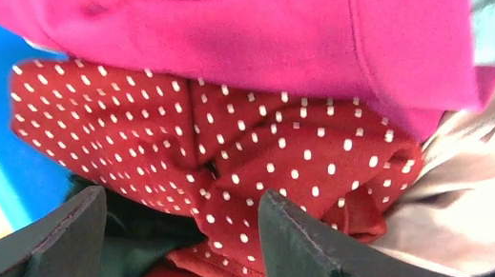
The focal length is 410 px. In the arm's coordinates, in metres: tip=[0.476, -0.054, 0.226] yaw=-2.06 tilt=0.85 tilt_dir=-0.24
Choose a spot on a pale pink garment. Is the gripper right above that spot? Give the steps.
Pale pink garment: pixel (475, 189)
Going straight down, the gripper lands at: (215, 175)
Offset right in the image ≈ 0.122 m
Offset up in the image ≈ -0.005 m
Image right, in the arm's axes = (cos(yaw), sin(yaw)) = (cos(-2.06), sin(-2.06)) = (-0.470, -0.883)
Image up, in the arm's axes = (-sin(yaw), cos(yaw)) = (0.883, -0.470)
Move = offset right × image right + offset up × image up = 0.122 × (-0.470, -0.883) + (-0.005) × (0.883, -0.470) = (-0.062, -0.105) m
Target = tip + move = (0.476, -0.054) + (-0.062, -0.105) = (0.414, -0.159) m
Distance to move = √((-0.062)² + (-0.105)²) = 0.122 m
Lined up (within 0.02 m)? 0.122 ≥ 0.02, so no
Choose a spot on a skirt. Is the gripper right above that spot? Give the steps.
Skirt: pixel (246, 151)
Going straight down, the gripper lands at: (215, 175)
Offset right in the image ≈ 0.017 m
Offset up in the image ≈ 0.013 m
Image right, in the arm's axes = (cos(yaw), sin(yaw)) = (cos(-2.06), sin(-2.06)) = (-0.470, -0.883)
Image up, in the arm's axes = (-sin(yaw), cos(yaw)) = (0.883, -0.470)
Move = offset right × image right + offset up × image up = 0.017 × (-0.470, -0.883) + 0.013 × (0.883, -0.470) = (0.003, -0.021) m
Target = tip + move = (0.476, -0.054) + (0.003, -0.021) = (0.479, -0.075) m
Distance to move = √(0.003² + (-0.021)²) = 0.021 m
Lined up (within 0.02 m)? 0.021 ≥ 0.02, so no
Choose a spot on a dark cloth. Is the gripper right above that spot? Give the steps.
Dark cloth: pixel (136, 247)
Going straight down, the gripper lands at: (215, 175)
Offset right in the image ≈ -0.060 m
Offset up in the image ≈ -0.053 m
Image right, in the arm's axes = (cos(yaw), sin(yaw)) = (cos(-2.06), sin(-2.06)) = (-0.470, -0.883)
Image up, in the arm's axes = (-sin(yaw), cos(yaw)) = (0.883, -0.470)
Move = offset right × image right + offset up × image up = -0.060 × (-0.470, -0.883) + (-0.053) × (0.883, -0.470) = (-0.019, 0.078) m
Target = tip + move = (0.476, -0.054) + (-0.019, 0.078) = (0.457, 0.024) m
Distance to move = √((-0.019)² + 0.078²) = 0.080 m
Lined up (within 0.02 m)? 0.080 ≥ 0.02, so no
